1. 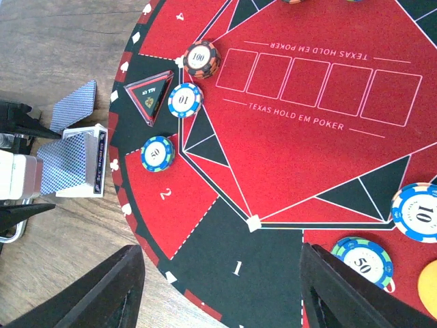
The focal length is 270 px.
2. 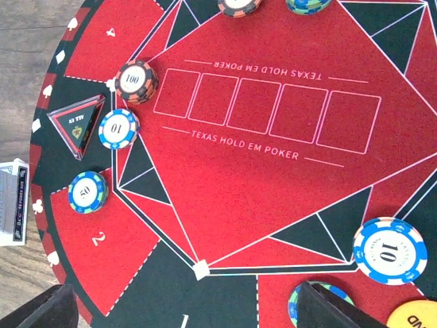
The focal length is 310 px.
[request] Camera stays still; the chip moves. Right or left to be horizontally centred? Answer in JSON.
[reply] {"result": "left"}
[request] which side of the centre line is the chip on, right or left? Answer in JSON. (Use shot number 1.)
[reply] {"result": "right"}
